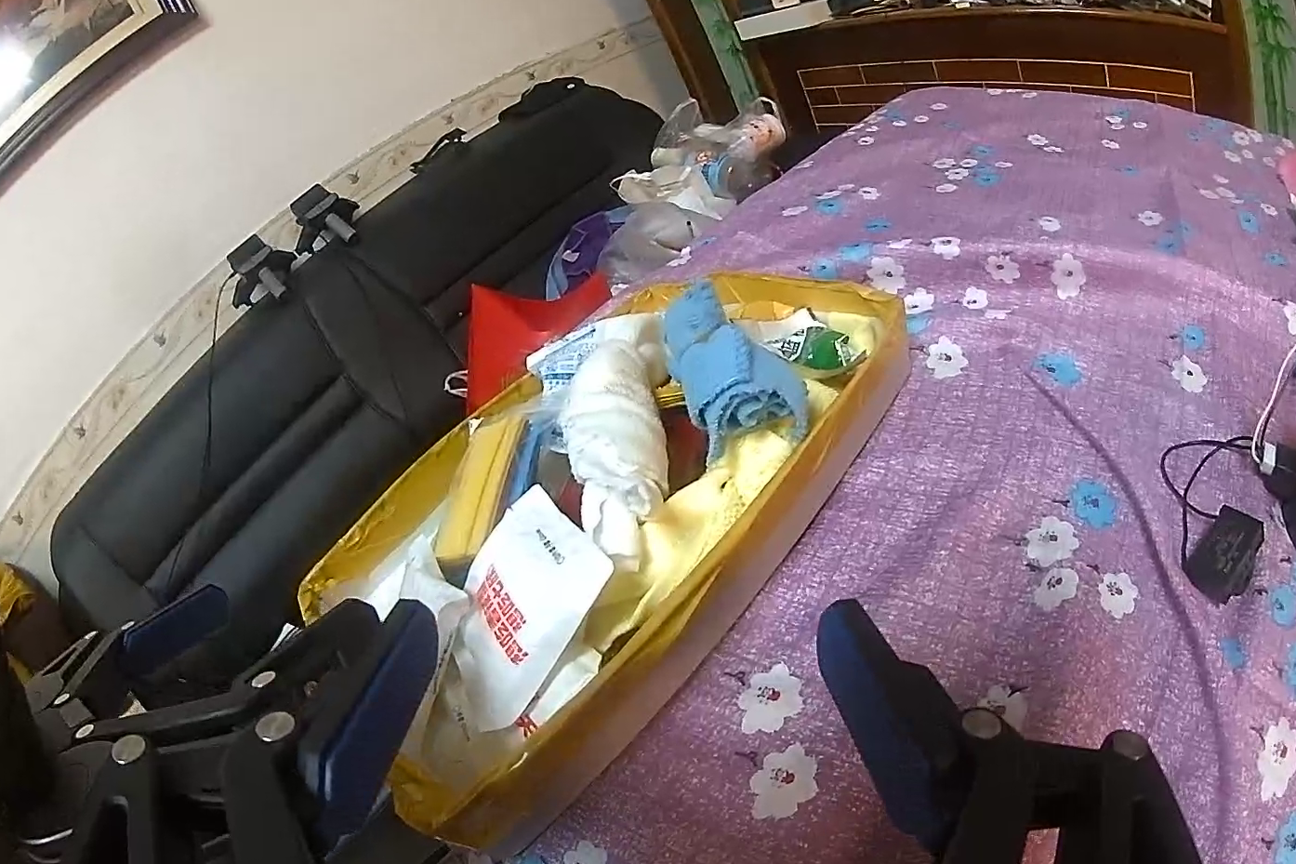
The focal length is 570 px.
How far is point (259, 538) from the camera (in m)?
0.928
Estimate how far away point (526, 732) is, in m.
0.181
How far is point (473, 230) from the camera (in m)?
1.165
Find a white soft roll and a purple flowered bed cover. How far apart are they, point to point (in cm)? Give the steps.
White soft roll: at (608, 422), depth ≈ 22.6 cm
Purple flowered bed cover: at (1104, 271), depth ≈ 22.8 cm
Difference in the image plane ≈ 29.1 cm
Depth difference = 22.8 − 22.6 = 0.2 cm
Distance = √(difference in the image plane² + depth difference²) = √(29.1² + 0.2²) = 29.1 cm
